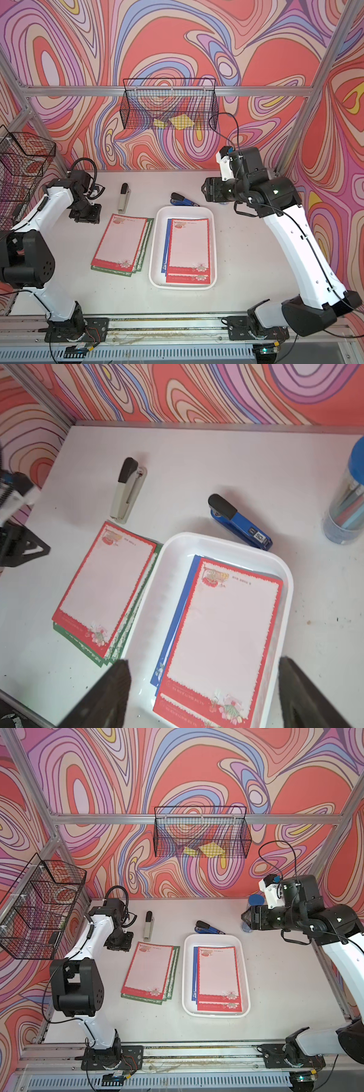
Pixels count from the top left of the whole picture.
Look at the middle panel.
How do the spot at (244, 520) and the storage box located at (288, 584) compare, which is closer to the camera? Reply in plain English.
Going with the storage box located at (288, 584).
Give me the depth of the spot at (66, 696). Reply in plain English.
Roughly 52.5 cm.
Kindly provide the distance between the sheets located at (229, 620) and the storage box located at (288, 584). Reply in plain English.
Roughly 13.6 cm in a straight line.
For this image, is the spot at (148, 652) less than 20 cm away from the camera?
no
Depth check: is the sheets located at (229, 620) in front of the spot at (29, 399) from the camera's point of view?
yes
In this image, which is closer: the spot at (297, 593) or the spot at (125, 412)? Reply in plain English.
The spot at (297, 593), it seems.
